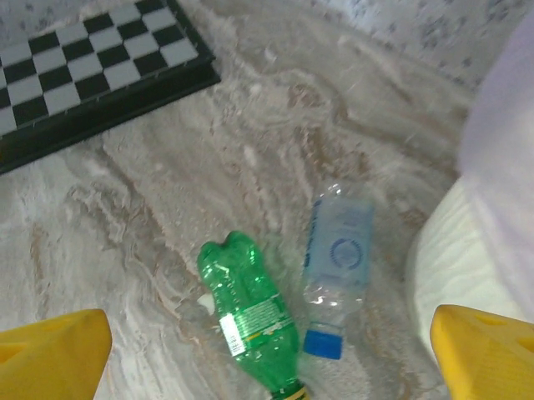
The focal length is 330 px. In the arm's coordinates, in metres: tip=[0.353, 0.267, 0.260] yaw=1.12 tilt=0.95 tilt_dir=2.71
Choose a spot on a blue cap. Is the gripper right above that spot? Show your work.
Blue cap: pixel (323, 345)
Spot straight below the gripper: (280, 360)
Gap right in the image ≈ 0.036 m
Gap up in the image ≈ 0.012 m
Image right, in the arm's axes = (cos(yaw), sin(yaw)) = (cos(1.12), sin(1.12)) = (0.436, 0.900)
Image up, in the arm's axes = (-sin(yaw), cos(yaw)) = (-0.900, 0.436)
Move = gap right × image right + gap up × image up = 0.036 × (0.436, 0.900) + 0.012 × (-0.900, 0.436) = (0.005, 0.038) m
New position = tip + move = (0.353, 0.267) + (0.005, 0.038) = (0.358, 0.305) m
Distance to move = √(0.005² + 0.038²) = 0.038 m
Lined up (within 0.02 m)? 0.038 ≥ 0.02, so no
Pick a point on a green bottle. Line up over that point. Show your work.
Green bottle: pixel (259, 328)
Spot straight below the gripper: (280, 360)
Gap right in the image ≈ -0.016 m
Gap up in the image ≈ 0.023 m
Image right, in the arm's axes = (cos(yaw), sin(yaw)) = (cos(1.12), sin(1.12)) = (0.436, 0.900)
Image up, in the arm's axes = (-sin(yaw), cos(yaw)) = (-0.900, 0.436)
Move = gap right × image right + gap up × image up = -0.016 × (0.436, 0.900) + 0.023 × (-0.900, 0.436) = (-0.028, -0.004) m
New position = tip + move = (0.353, 0.267) + (-0.028, -0.004) = (0.325, 0.263) m
Distance to move = √((-0.028)² + (-0.004)²) = 0.028 m
Lined up to begin with (within 0.02 m)? 0.028 ≥ 0.02, so no
